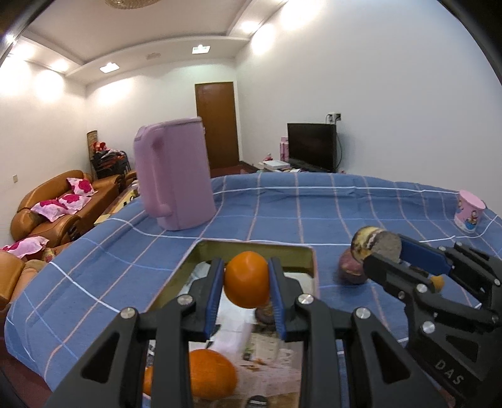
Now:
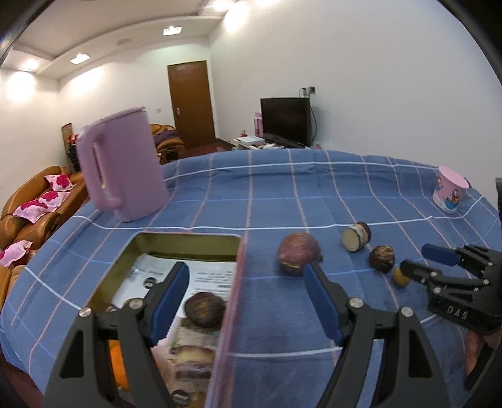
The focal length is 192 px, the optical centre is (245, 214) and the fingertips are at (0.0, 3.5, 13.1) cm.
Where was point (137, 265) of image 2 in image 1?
[196, 272]
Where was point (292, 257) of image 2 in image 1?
[354, 266]
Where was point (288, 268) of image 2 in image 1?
[350, 276]
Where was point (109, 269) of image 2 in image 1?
[172, 274]
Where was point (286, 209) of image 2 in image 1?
[333, 228]
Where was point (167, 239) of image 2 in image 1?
[230, 248]
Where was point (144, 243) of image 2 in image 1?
[205, 251]
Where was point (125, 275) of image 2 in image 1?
[184, 281]
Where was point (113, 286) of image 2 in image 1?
[172, 292]
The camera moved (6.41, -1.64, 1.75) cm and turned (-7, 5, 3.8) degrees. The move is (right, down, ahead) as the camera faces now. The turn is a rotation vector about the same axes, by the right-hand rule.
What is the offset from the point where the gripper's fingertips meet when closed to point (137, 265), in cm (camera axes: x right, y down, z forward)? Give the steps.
Match in image 1: (196, 272)
Lens distortion: too large to triangulate
Depth ≈ 22.7 cm
Right of the camera ≈ -14.7 cm
Down from the camera ≈ 6.9 cm
Offset = (right, down, depth) - fingertips = (-14.7, 6.9, 22.7) - (0.0, 3.5, 13.1) = (-14.7, 3.4, 9.6) cm
Between the fingers? no
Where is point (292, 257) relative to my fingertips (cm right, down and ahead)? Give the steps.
Match in image 1: (354, 266)
Lens distortion: too large to triangulate
Depth ≈ 19.1 cm
Right of the camera ≈ 4.9 cm
Down from the camera ≈ 4.4 cm
Offset = (right, down, depth) - fingertips = (4.9, 4.4, 19.1) - (0.0, 3.5, 13.1) = (4.9, 0.9, 6.0) cm
Between the fingers? no
